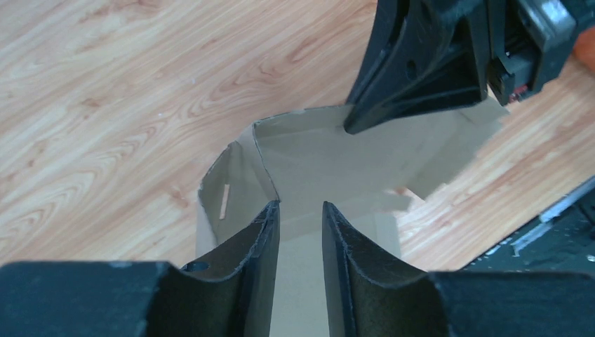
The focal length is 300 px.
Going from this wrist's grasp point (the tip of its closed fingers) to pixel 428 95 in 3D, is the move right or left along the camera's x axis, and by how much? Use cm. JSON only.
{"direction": "right", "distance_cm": 6.5}

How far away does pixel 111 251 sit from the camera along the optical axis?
40.0 cm

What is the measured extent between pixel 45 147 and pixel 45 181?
0.046 m

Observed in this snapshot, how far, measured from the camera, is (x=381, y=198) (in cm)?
39.7

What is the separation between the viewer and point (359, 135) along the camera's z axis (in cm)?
21.6

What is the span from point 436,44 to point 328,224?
7.3 centimetres

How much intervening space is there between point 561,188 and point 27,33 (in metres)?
0.766

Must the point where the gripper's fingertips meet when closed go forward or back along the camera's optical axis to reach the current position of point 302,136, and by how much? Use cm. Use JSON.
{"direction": "forward", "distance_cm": 4.1}

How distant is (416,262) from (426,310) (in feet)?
1.319

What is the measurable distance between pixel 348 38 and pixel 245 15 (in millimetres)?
147

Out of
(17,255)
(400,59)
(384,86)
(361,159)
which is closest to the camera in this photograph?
(400,59)

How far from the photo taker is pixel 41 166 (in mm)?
409

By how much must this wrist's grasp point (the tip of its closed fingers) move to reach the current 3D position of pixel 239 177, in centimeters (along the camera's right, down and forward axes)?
(-3.7, -1.3, 3.5)

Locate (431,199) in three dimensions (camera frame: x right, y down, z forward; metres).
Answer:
(0.172, 0.037, 0.404)

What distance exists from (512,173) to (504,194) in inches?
1.22

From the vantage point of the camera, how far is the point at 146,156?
1.343 ft

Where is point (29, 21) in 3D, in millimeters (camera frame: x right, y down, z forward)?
(-386, -211, 423)

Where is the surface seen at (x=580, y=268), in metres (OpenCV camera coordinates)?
(0.360, 0.126, 0.389)

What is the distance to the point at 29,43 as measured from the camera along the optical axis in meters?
0.421

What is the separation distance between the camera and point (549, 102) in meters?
0.412

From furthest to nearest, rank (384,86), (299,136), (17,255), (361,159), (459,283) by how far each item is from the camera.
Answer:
(17,255)
(361,159)
(299,136)
(384,86)
(459,283)

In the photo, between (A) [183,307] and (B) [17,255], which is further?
(B) [17,255]

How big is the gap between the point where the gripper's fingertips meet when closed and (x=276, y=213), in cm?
2.3

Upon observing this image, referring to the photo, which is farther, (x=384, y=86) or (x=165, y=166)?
(x=165, y=166)

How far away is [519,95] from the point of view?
139 millimetres

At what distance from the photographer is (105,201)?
405 mm

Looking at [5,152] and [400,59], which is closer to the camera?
[400,59]
